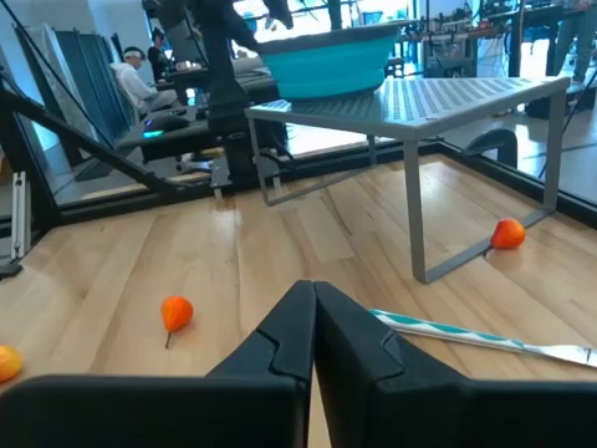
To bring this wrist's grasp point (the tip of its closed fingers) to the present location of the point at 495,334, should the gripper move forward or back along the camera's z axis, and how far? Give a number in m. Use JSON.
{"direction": "forward", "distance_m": 0.216}

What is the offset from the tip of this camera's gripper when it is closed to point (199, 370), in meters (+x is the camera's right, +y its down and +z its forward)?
(-0.088, 0.102, 0.221)

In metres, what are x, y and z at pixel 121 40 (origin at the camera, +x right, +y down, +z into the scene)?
(-1.892, -1.955, 4.199)

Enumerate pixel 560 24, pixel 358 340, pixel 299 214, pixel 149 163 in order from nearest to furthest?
pixel 358 340
pixel 299 214
pixel 149 163
pixel 560 24

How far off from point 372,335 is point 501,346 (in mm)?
281

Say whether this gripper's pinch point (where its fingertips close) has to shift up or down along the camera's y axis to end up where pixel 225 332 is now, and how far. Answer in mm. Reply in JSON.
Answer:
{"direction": "down", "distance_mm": 82}

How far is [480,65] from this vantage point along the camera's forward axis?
4.246 m

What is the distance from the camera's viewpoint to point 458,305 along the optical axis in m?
0.363

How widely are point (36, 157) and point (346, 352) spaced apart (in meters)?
0.761

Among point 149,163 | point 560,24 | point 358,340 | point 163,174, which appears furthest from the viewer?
point 560,24

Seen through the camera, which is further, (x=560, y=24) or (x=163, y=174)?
(x=560, y=24)

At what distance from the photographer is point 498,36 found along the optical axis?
3954mm

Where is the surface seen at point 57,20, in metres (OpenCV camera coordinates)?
(-2.661, -2.248, 4.308)

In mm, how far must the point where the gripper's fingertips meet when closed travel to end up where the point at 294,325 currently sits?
33

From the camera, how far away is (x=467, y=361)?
303mm

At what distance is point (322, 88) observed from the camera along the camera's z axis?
0.500m

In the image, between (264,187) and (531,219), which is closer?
(531,219)

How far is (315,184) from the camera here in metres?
0.701

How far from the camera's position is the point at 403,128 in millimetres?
345

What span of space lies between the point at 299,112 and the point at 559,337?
34.1 centimetres

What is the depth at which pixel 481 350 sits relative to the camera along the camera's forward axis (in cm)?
31.2

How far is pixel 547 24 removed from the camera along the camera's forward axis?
3.816 metres

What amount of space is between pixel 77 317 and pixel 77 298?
1.85 inches

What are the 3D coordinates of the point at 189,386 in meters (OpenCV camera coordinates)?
(-0.009, 0.014, 0.033)

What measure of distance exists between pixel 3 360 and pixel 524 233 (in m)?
0.514

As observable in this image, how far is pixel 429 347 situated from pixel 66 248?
551mm

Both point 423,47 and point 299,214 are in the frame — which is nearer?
point 299,214
